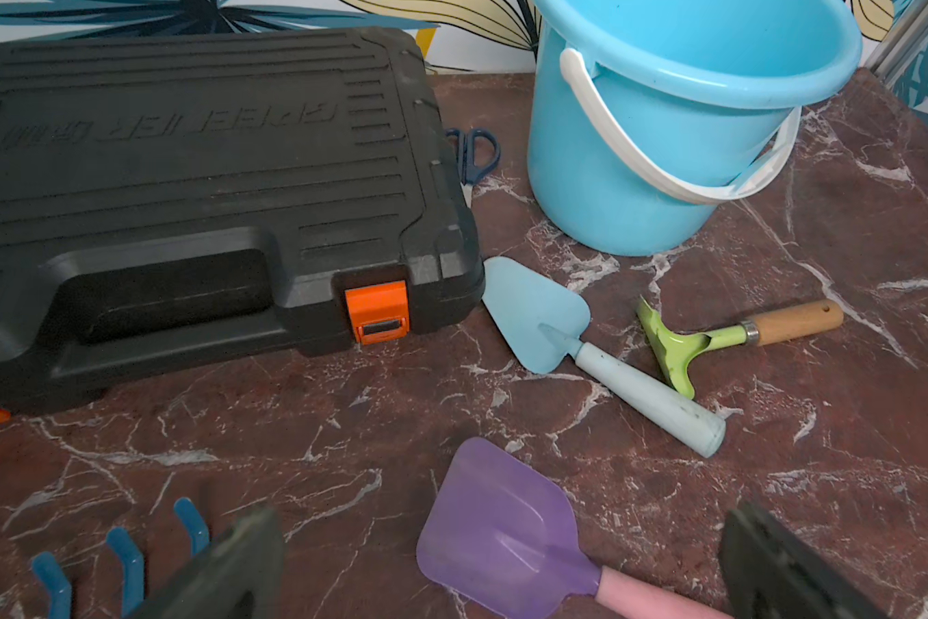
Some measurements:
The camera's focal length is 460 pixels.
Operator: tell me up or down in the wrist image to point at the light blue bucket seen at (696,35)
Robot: up
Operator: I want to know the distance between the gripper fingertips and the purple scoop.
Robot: 0.197m
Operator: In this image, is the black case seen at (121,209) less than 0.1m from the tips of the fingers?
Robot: nope
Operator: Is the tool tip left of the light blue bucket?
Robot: yep
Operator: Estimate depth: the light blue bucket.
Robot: 0.400m
